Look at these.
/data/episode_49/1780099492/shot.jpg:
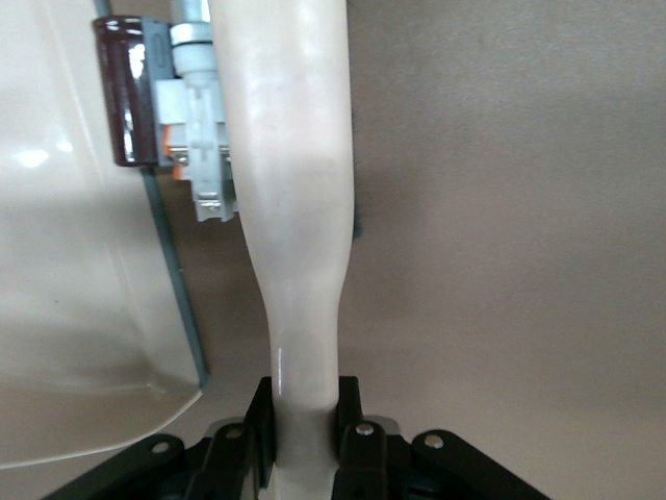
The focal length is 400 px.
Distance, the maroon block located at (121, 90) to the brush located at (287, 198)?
0.073m
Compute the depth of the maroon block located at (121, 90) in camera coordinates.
0.140m
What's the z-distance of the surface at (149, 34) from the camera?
0.136m
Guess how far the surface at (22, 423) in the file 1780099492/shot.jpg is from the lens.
0.222m
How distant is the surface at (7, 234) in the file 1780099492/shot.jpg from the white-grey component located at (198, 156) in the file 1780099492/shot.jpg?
0.123m
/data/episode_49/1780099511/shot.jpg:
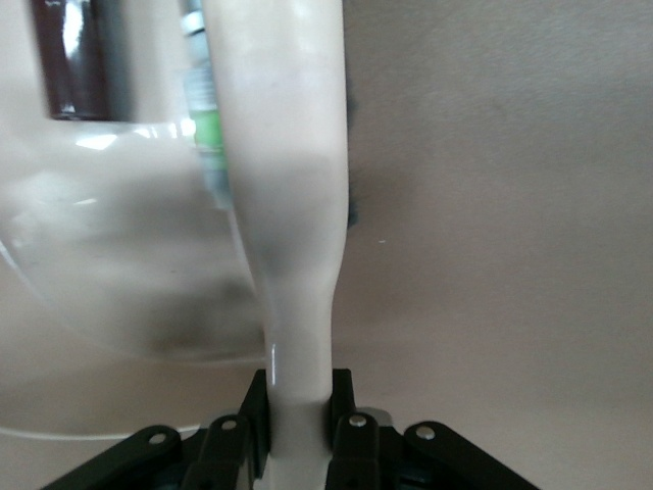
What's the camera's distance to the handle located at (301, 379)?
0.127m
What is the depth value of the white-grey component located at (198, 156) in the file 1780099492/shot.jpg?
0.138m
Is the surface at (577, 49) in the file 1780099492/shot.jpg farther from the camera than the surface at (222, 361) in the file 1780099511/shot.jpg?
No
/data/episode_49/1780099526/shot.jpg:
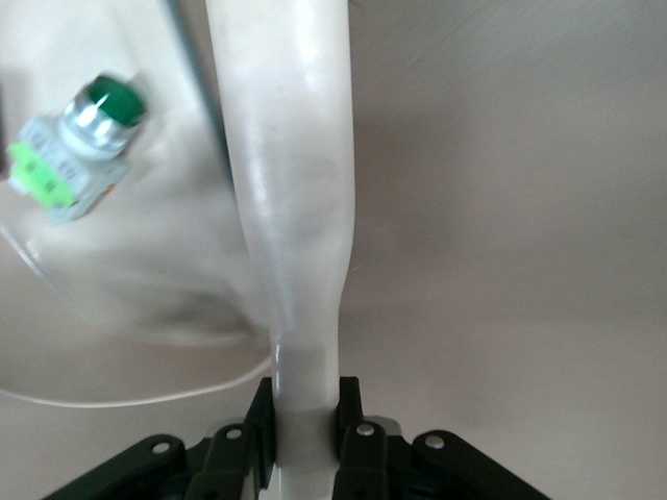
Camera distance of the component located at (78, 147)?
0.178m
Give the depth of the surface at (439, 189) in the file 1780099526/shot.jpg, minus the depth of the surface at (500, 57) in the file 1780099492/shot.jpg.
0.037m
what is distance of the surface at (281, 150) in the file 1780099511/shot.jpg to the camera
0.116m
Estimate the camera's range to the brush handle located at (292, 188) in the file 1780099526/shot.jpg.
0.130m
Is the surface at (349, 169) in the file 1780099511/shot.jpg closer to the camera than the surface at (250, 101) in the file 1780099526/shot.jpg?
No
